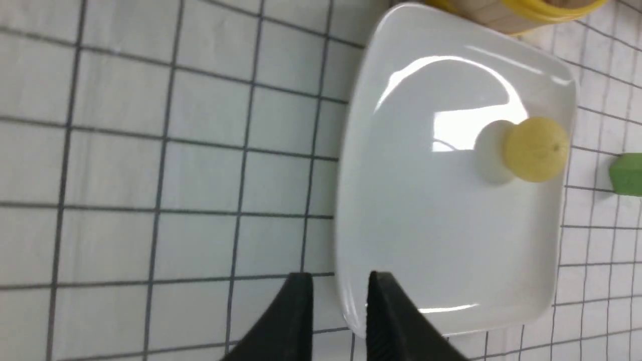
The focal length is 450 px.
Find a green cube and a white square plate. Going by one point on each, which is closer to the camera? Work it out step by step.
Green cube: at (627, 174), depth ≈ 47.8 cm
White square plate: at (426, 215), depth ≈ 35.6 cm
Compare the depths: 35.6 < 47.8
Closer: white square plate
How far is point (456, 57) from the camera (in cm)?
35.3
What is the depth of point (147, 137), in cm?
25.7
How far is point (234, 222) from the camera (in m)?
0.28
